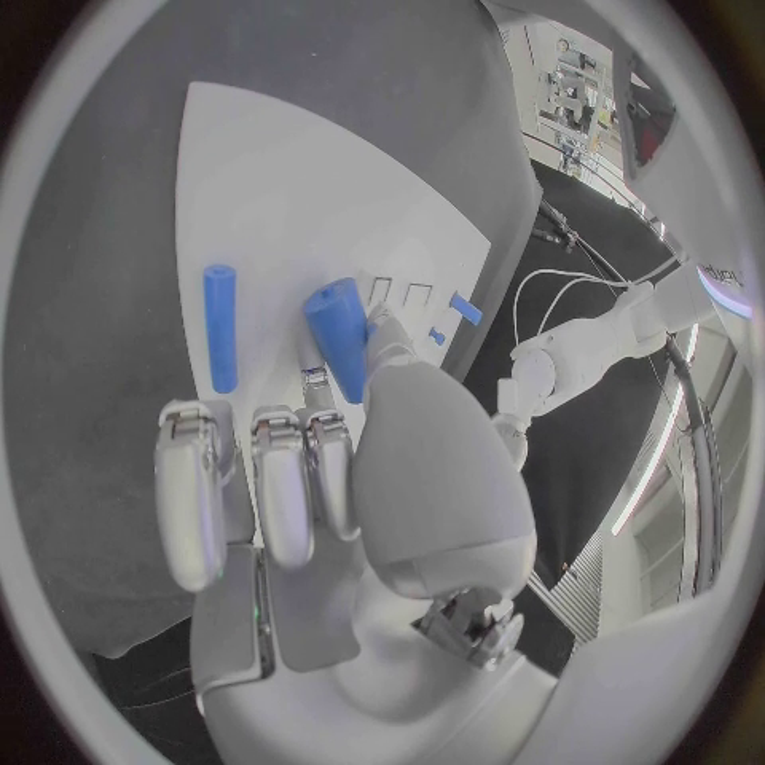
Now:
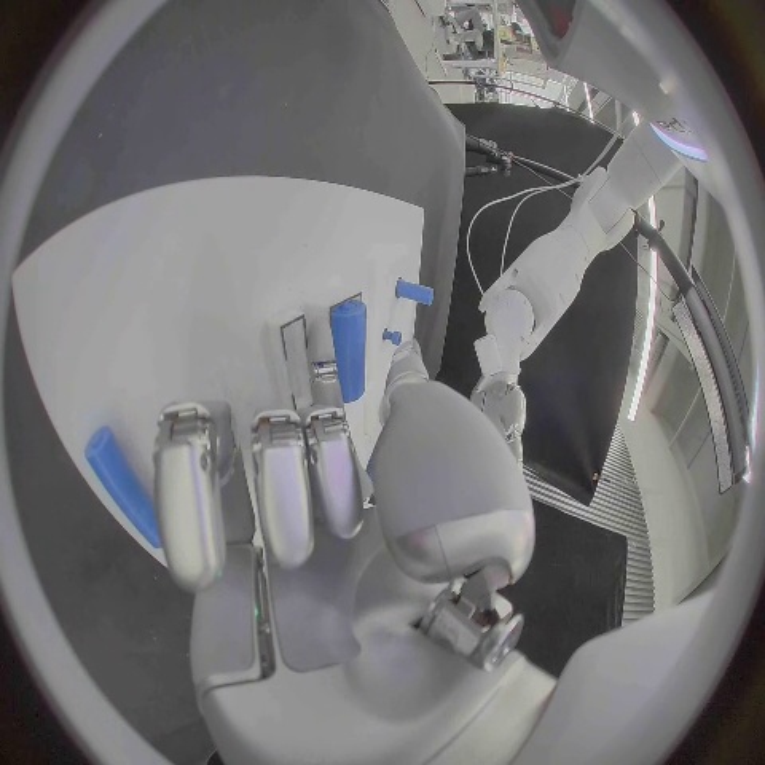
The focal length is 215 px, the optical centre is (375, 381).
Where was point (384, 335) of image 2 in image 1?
[431, 332]
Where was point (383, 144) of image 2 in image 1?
[477, 177]
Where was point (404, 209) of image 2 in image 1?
[472, 234]
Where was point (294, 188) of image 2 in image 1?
[413, 179]
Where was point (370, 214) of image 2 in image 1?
[453, 227]
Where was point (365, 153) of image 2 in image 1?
[464, 179]
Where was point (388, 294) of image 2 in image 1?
[441, 299]
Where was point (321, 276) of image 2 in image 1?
[408, 254]
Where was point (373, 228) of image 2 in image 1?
[451, 240]
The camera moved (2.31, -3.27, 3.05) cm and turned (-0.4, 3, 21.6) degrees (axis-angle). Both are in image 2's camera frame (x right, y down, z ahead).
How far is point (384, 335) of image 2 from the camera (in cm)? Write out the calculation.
In image 1: (431, 332)
Lens distortion: too large to triangulate
Estimated depth ≈ 24.2 cm
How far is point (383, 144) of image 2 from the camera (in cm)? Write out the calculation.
In image 1: (477, 177)
Lens distortion: too large to triangulate
Estimated depth ≈ 16.3 cm
